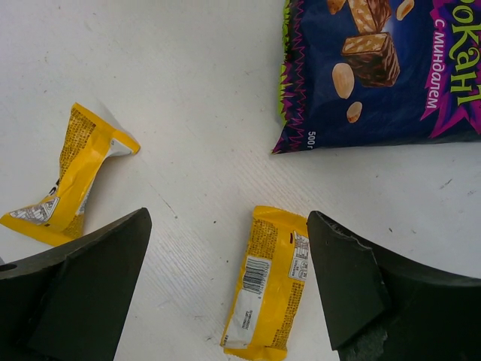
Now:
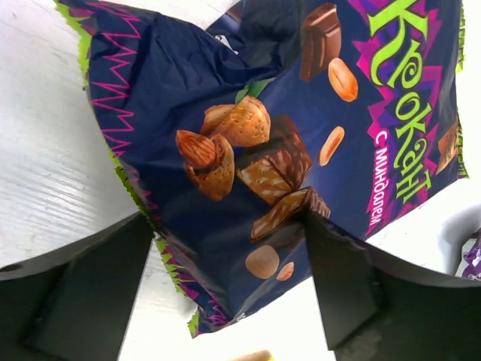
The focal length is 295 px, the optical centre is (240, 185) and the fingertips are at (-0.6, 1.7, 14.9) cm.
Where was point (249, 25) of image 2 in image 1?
out of view
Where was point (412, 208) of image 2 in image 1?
[468, 122]
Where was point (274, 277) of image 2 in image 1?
[345, 110]
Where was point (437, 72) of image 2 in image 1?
out of view
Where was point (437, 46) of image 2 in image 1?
out of view
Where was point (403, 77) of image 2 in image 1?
out of view
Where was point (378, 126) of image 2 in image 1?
[437, 14]
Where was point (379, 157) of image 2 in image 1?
[437, 38]
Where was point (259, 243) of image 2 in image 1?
[345, 58]
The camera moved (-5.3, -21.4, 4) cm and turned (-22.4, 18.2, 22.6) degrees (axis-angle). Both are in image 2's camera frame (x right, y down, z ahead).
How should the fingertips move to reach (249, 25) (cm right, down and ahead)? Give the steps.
Match in image 1: out of view, so can't triangulate
Depth by eye: about 14.5 cm
Right of the camera = (x - centre x) * depth / focal length = (249 - 240) * 14.5 / 295 = 0.4 cm
Down from the camera = (y - centre y) * depth / focal length = (25 - 185) * 14.5 / 295 = -7.9 cm
From the fingertips = (right, down, depth) - fingertips = (0.4, -7.9, 14.5) - (-0.6, 1.7, 14.9) = (1.0, -9.6, -0.4) cm
Would closing now pinch that exact spot? no
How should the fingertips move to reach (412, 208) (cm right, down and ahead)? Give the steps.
Match in image 1: (468, 122)
Lens distortion: small
Corrected for the turn = (468, 122) rotated by (22.4, -18.2, -22.6) degrees = (314, -67)
Shift in y = -67 - 208 = -275 px
Pixels from centre = -67 - 185 = -252 px
Depth = (focal length * move down - pixels from centre * move ahead) / shift = (295 * (-21.4) - (-252) * 4) / (-275) = (-6313 - (-1008)) / (-275) = -5305 / (-275) = 19.3 cm
Right of the camera = (x - centre x) * depth / focal length = (412 - 240) * 19.3 / 295 = 11.3 cm
Down from the camera = (y - centre y) * depth / focal length = (208 - 185) * 19.3 / 295 = 1.5 cm
From the fingertips = (right, down, depth) - fingertips = (11.3, 1.5, 19.3) - (-0.6, 1.7, 14.9) = (11.9, -0.2, 4.4) cm
Would closing now pinch that exact spot? no
